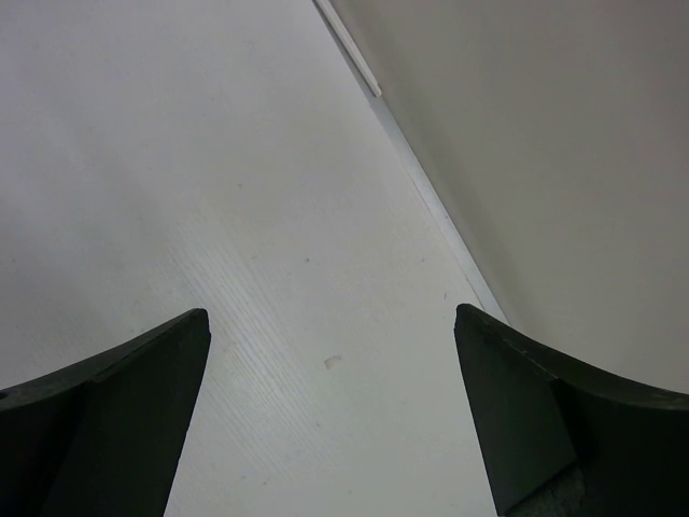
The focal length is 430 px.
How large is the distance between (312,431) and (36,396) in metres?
0.318

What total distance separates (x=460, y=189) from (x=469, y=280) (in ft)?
0.335

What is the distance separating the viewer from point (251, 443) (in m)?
0.343

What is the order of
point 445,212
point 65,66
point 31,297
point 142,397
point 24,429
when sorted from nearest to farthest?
point 24,429 → point 142,397 → point 31,297 → point 65,66 → point 445,212

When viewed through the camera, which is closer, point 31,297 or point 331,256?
point 31,297

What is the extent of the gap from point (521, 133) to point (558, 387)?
13.36 inches

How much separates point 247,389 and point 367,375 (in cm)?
11.3

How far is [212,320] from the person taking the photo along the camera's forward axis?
0.340 metres

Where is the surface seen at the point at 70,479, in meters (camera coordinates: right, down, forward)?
(-0.049, 0.039, 0.074)

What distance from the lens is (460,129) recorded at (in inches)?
16.47

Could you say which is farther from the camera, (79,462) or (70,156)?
(70,156)

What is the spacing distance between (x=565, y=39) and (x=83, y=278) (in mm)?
384

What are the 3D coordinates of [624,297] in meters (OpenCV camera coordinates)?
(0.250, 0.032, 0.378)

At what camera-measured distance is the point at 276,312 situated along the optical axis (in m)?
0.364

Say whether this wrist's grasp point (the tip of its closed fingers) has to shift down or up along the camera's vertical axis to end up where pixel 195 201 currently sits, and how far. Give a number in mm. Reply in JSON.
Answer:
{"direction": "up", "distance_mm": 67}

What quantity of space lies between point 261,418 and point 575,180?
0.328 meters

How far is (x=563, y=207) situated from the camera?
14.83 inches

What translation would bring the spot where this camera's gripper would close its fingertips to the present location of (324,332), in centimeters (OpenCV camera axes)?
(-1.5, 4.4, 23.3)

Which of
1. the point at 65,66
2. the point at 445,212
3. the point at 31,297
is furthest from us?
the point at 445,212

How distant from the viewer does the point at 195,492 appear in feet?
1.052

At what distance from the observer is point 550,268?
426 millimetres

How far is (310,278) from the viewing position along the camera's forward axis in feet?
1.252

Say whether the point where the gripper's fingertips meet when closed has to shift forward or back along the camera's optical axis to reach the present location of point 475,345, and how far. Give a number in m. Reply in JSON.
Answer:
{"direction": "back", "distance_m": 0.022}

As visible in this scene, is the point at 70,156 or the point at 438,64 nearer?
the point at 70,156

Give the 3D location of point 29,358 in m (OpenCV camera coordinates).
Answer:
(-0.214, 0.065, 0.284)

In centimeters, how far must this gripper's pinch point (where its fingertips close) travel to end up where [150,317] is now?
22.4

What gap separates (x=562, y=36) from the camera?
0.299m
